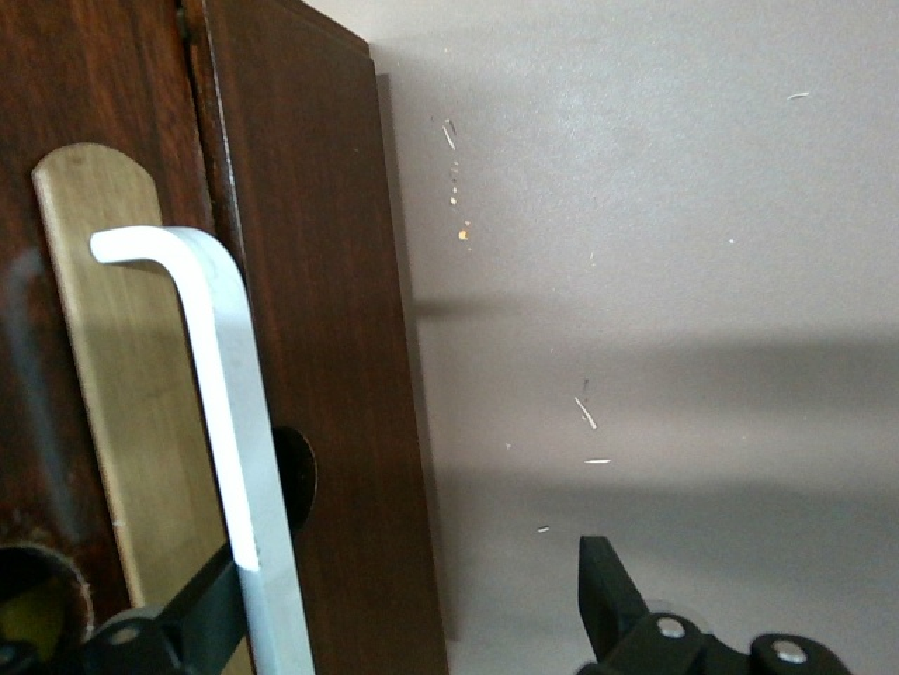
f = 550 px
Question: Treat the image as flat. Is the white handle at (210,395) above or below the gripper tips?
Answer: above

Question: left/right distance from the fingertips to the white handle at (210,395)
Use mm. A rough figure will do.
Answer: left 46mm

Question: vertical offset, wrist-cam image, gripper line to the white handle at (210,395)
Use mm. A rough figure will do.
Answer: up 53mm

